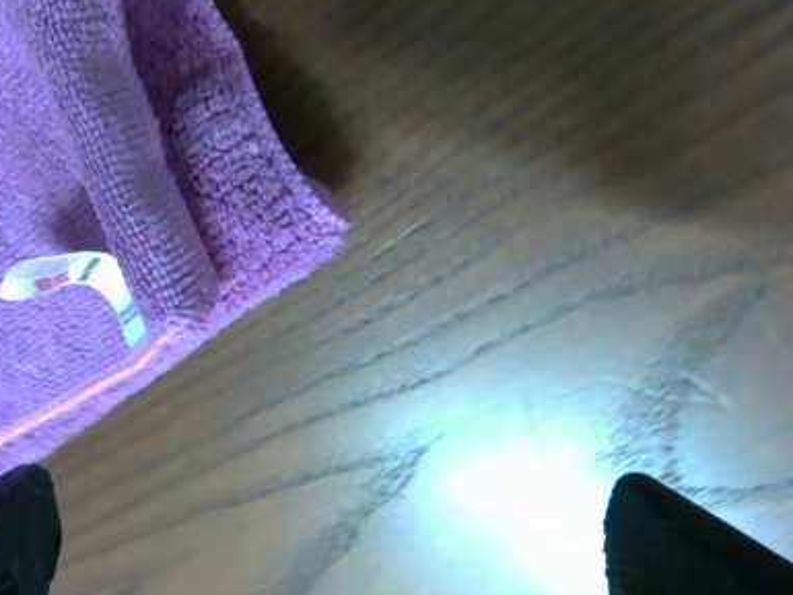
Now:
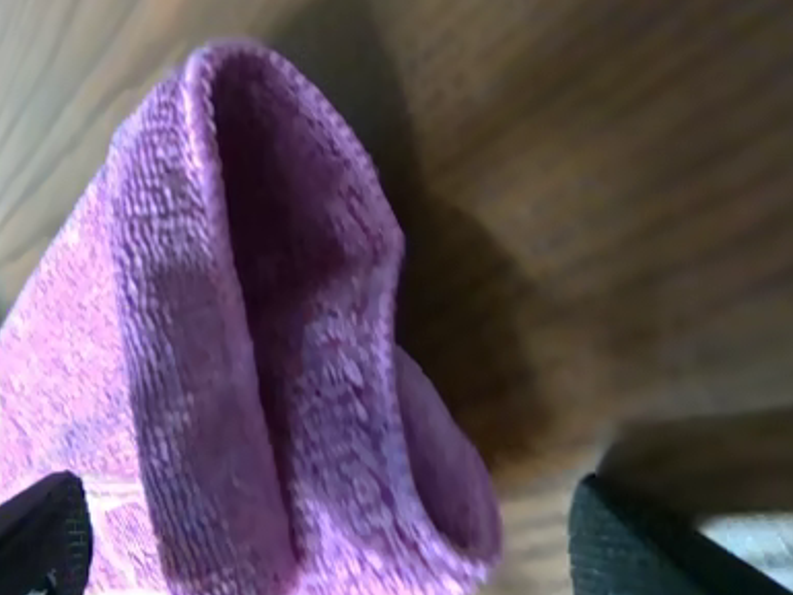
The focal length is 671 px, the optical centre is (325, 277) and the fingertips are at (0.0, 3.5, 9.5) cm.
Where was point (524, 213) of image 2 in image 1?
[319, 21]
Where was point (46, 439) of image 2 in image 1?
out of view
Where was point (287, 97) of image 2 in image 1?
out of view
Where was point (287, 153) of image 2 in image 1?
out of view
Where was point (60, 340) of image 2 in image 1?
out of view
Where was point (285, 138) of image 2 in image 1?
out of view
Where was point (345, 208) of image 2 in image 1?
[193, 31]
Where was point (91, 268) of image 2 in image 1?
out of view
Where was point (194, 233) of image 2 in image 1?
[108, 36]
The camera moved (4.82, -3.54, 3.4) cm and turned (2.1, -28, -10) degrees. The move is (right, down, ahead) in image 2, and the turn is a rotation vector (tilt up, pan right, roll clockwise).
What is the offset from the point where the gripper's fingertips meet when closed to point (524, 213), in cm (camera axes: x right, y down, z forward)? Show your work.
In image 1: (319, 21)
Lens distortion: small
Corrected for the turn = (319, 21) rotated by (-2.1, 28, 10) degrees = (722, 49)
Parallax in x = 722 − 524 = 198 px
Pixels from centre = 722 − 325 = 397 px
Depth = (focal length × move right − pixels from centre × move ahead) / parallax = (671 × 4.82 − 397 × 3.4) / 198 = (3234.22 − 1349.8) / 198 = 1884.42 / 198 = 9.5 cm
Right of the camera = (x − centre x) × depth / focal length = (524 − 325) × 9.5 / 671 = 2.8 cm
Down from the camera = (y − centre y) × depth / focal length = (213 − 277) × 9.5 / 671 = -0.9 cm
From the fingertips = (right, down, depth) − fingertips = (2.8, -0.9, 9.5) − (0.0, 3.5, 9.5) = (2.8, -4.4, 0.0) cm
Would the fingertips close on that exact spot? no
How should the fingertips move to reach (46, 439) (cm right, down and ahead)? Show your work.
In image 1: out of view, so can't triangulate
Depth by eye ≈ 16.6 cm
Right of the camera = (x − centre x) × depth / focal length = (46 − 325) × 16.6 / 671 = -6.9 cm
Down from the camera = (y − centre y) × depth / focal length = (439 − 277) × 16.6 / 671 = 4.0 cm
From the fingertips = (right, down, depth) − fingertips = (-6.9, 4.0, 16.6) − (0.0, 3.5, 9.5) = (-6.9, 0.5, 7.1) cm
Would the fingertips close on that exact spot? no
